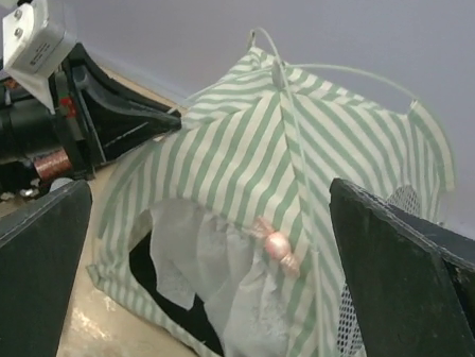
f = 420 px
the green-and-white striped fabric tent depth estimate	373 millimetres
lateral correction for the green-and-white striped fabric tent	right 45 millimetres
